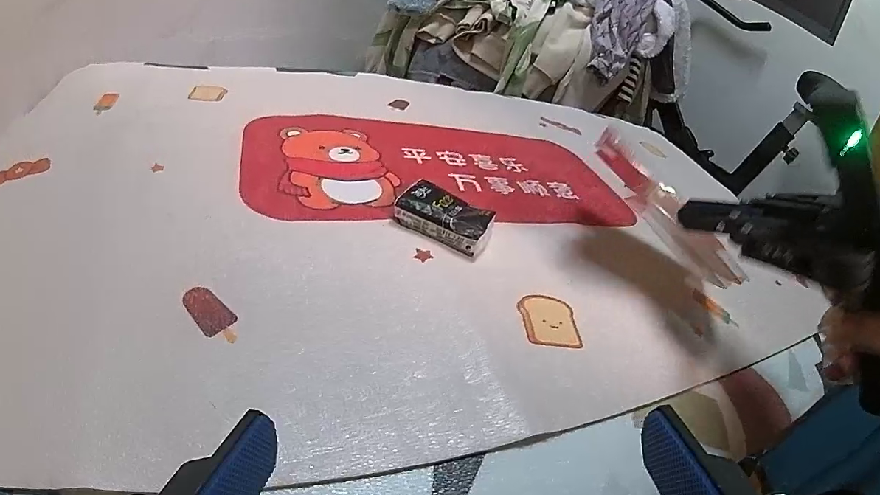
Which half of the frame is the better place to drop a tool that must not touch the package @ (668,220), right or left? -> left
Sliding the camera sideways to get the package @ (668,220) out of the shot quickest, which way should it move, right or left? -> left
